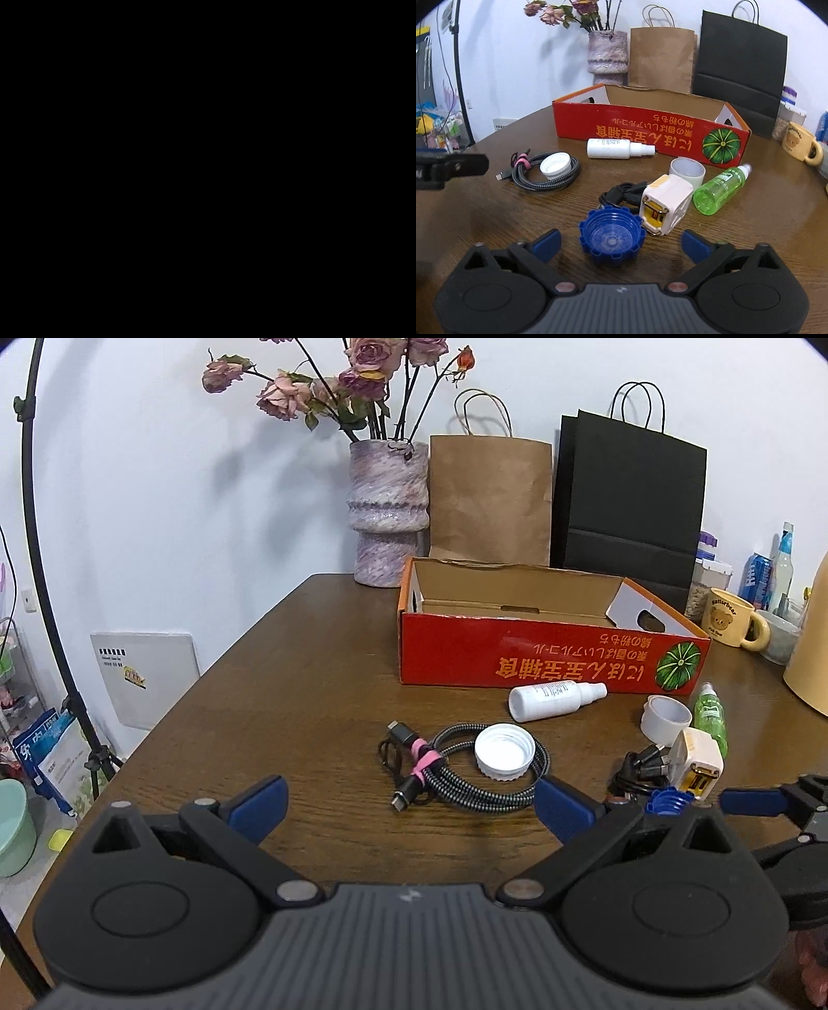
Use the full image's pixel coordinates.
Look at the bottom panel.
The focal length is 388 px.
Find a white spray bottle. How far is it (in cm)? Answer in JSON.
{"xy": [556, 698], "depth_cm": 29.8}
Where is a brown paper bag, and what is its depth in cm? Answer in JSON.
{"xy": [489, 499], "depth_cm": 56.6}
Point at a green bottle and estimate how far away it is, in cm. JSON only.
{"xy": [710, 712], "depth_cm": 26.7}
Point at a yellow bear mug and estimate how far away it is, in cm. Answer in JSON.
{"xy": [730, 618], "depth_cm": 47.8}
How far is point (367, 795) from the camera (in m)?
0.24
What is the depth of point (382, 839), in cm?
20.8
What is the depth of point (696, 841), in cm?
7.3
